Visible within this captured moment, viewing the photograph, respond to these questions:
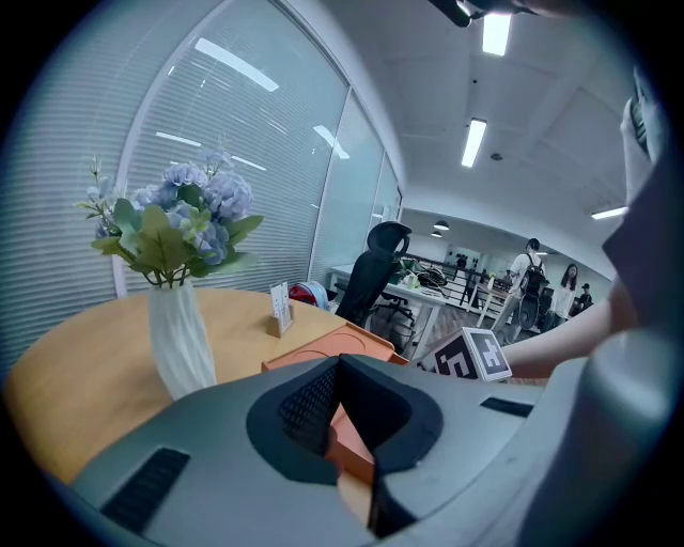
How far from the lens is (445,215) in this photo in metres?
3.280

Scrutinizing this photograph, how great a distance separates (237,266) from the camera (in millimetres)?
141

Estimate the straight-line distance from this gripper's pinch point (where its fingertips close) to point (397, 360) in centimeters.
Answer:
30.1

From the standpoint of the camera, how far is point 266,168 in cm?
69.5

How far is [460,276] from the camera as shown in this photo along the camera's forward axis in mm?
3452

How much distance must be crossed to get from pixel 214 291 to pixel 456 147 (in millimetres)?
3961

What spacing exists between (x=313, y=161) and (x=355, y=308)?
97.6 centimetres

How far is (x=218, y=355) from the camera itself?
0.284 m

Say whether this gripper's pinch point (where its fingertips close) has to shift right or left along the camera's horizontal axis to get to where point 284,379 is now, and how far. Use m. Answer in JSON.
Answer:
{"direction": "left", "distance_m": 0.036}

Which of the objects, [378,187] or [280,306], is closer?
[280,306]

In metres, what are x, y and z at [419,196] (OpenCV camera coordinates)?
(1.836, -1.850, 3.411)

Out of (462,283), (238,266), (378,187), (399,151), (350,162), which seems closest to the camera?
(238,266)

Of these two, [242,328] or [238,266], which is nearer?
[238,266]

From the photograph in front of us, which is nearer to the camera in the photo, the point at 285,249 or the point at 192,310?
the point at 192,310

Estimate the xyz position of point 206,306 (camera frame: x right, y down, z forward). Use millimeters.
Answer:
(-456, 110, 446)

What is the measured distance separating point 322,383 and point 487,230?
4.883 metres

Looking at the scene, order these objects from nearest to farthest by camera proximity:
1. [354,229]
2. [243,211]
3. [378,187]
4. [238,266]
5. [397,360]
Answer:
[243,211] < [238,266] < [397,360] < [354,229] < [378,187]

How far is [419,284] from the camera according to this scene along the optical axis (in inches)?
54.95

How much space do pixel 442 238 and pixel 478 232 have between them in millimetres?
928

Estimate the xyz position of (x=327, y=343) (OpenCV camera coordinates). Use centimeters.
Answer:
(-3.1, 14.8, 32.5)

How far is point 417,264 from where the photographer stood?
1614 millimetres

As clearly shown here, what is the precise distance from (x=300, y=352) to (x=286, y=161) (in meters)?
0.961

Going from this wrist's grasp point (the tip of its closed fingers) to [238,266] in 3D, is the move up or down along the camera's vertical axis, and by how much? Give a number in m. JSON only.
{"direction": "up", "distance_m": 0.060}

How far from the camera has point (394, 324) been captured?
214.2 cm

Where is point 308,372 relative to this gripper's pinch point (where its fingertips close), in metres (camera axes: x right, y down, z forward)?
(-0.026, 0.000, -0.032)

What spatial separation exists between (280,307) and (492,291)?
3885mm

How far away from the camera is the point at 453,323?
2570 mm
